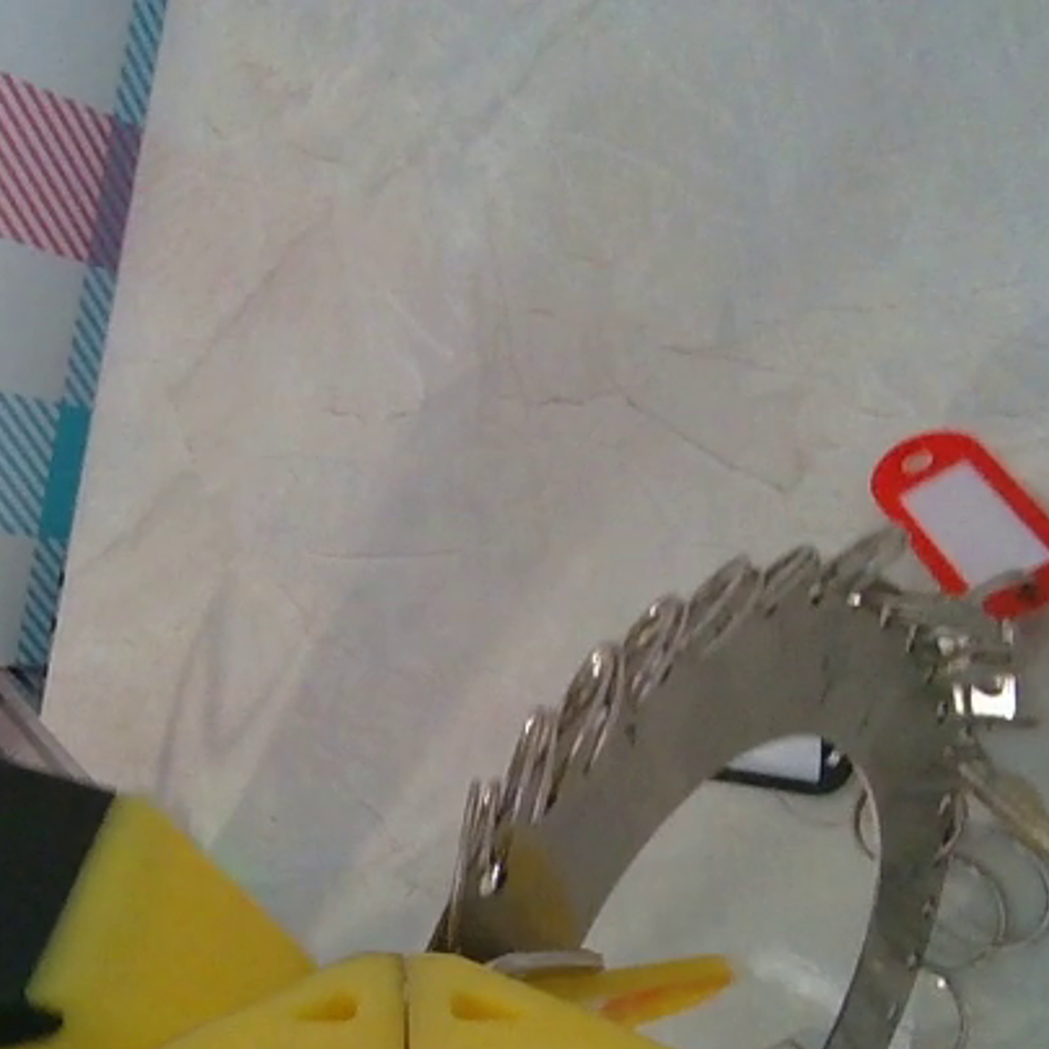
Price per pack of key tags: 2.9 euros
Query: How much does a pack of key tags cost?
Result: 2.9 euros
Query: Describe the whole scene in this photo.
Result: A curved metal band with many small metal loops along its edge lies on a pale, creased surface, with a red tag and part of a black-edged tag nearby. Yellow and black gripper parts show at the bottom, and a checked pattern in pink, teal and white runs along the left edge.
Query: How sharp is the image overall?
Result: The image is somewhat soft and grainy rather than crisp.
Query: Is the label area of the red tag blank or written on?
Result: The label area looks blank.
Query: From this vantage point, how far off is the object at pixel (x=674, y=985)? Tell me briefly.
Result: It's about 12.4 centimetres away.
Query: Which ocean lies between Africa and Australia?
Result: The Indian Ocean lies between Africa and Australia.
